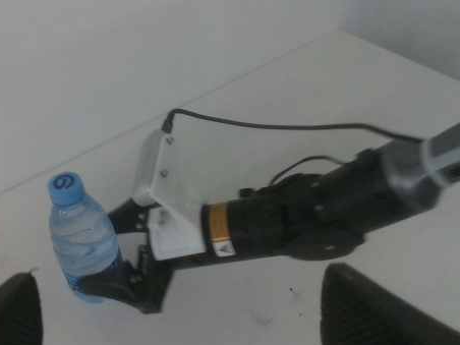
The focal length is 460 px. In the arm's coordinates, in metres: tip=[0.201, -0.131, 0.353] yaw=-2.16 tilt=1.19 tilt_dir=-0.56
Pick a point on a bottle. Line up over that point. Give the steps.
Bottle: at (83, 244)
Where the gripper would land: below the image
Offset right in the image ≈ -0.106 m
Offset up in the image ≈ 0.212 m
Image right, in the arm's axes = (cos(yaw), sin(yaw)) = (cos(-2.16), sin(-2.16)) = (-0.556, -0.831)
Image up, in the arm's axes = (-sin(yaw), cos(yaw)) = (0.831, -0.556)
Move = offset right × image right + offset up × image up = -0.106 × (-0.556, -0.831) + 0.212 × (0.831, -0.556) = (0.235, -0.030) m
New position = tip + move = (0.201, -0.131) + (0.235, -0.030) = (0.436, -0.161) m
Length of the move = √(0.235² + (-0.030)²) = 0.237 m
Lined up before moving (within 0.02 m)? 0.237 ≥ 0.02, so no
